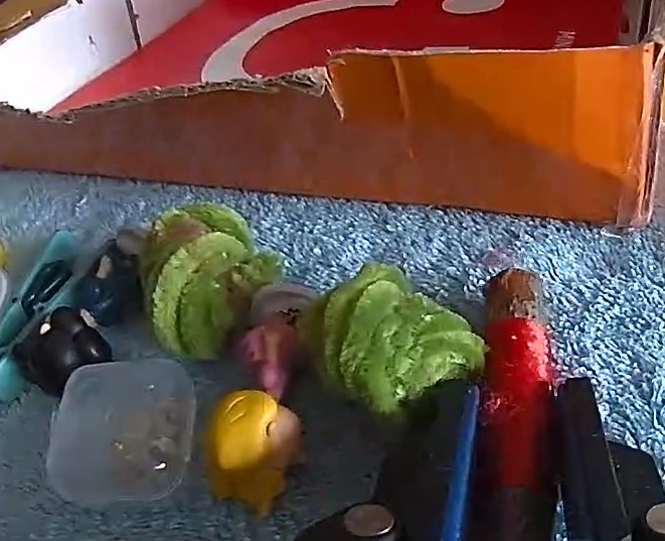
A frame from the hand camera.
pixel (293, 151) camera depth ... 0.174 m
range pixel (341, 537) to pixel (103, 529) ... 0.079 m
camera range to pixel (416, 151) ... 0.157 m
